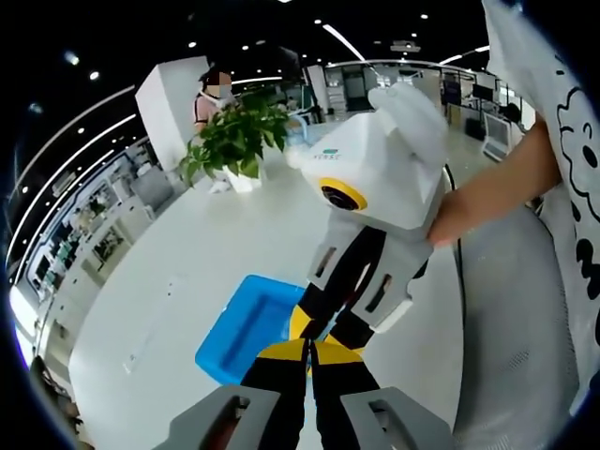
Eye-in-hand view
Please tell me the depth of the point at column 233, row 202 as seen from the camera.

25.8 in

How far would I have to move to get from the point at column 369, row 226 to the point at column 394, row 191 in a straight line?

2.3 in

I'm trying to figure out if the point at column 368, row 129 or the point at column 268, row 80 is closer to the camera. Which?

the point at column 368, row 129

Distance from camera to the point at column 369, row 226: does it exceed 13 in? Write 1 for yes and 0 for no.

0

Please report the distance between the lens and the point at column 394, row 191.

3.2 in

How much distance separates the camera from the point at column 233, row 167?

22.0 in

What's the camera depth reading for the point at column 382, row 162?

3.1 in

